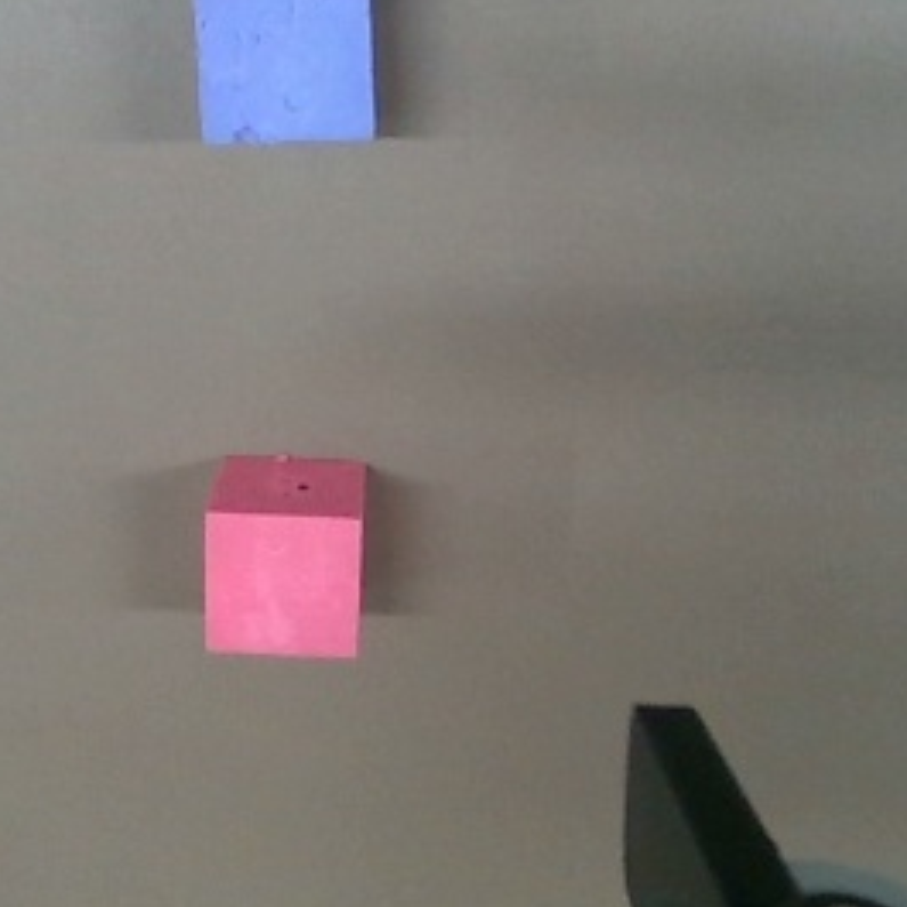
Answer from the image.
**For the slowest grab of the bluish-purple cube @ column 285, row 39, should the gripper parked at the left or right edge of the picture be used?**
Right

**If fog creeps into the image from the top edge, which of the bluish-purple cube @ column 285, row 39 or the pinkish-red cube @ column 285, row 518 is swallowed first?**
The bluish-purple cube

**If a grasp were aimed at the exact centre of this view, on which side of the gripper would the pinkish-red cube @ column 285, row 518 be, right or left?**
Left

